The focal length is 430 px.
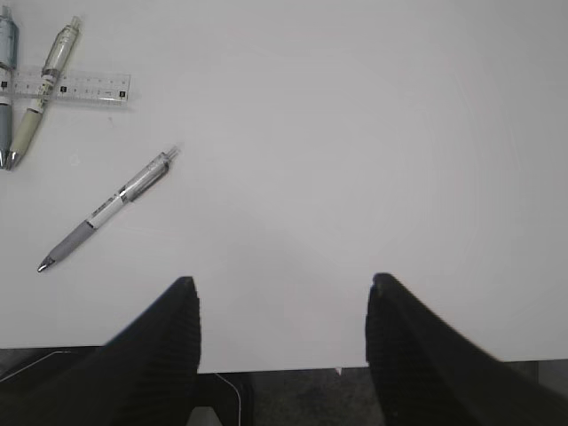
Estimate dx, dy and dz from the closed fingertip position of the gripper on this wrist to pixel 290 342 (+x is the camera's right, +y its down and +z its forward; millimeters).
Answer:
(5, 98, 248)

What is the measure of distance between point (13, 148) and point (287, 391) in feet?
3.024

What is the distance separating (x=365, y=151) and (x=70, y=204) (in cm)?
26.2

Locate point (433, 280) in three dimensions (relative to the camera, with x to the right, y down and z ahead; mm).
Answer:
(130, 74, 385)

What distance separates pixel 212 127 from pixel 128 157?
0.078m

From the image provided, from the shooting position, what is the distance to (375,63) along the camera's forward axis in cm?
41.3

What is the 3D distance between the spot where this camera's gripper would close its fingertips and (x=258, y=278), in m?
0.259

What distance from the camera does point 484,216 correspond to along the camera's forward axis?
396 mm

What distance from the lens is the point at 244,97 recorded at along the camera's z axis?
400 millimetres

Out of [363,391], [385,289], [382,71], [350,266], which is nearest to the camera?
[385,289]

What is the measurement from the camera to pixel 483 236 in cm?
39.3

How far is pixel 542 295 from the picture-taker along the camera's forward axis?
389 mm

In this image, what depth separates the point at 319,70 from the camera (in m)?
0.409

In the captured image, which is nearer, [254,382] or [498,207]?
[498,207]

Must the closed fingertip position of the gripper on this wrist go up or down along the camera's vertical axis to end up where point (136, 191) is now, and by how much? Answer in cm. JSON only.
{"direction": "up", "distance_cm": 3.0}

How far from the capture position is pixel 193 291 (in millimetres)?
110

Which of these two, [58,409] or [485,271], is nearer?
[58,409]

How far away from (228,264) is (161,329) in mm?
290

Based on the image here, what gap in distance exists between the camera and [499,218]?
39.7 centimetres

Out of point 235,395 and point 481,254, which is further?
point 235,395

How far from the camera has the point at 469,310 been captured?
383 mm

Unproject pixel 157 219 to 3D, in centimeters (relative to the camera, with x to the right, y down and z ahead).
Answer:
(-11.1, 2.0, 37.8)

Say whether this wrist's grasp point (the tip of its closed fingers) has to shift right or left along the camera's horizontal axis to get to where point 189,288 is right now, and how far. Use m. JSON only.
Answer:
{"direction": "left", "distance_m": 0.023}

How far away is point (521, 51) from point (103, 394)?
47.0 cm

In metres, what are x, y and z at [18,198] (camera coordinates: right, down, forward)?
(-0.227, 0.002, 0.372)

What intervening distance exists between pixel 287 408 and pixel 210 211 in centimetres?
87.2

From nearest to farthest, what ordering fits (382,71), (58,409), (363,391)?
(58,409)
(382,71)
(363,391)
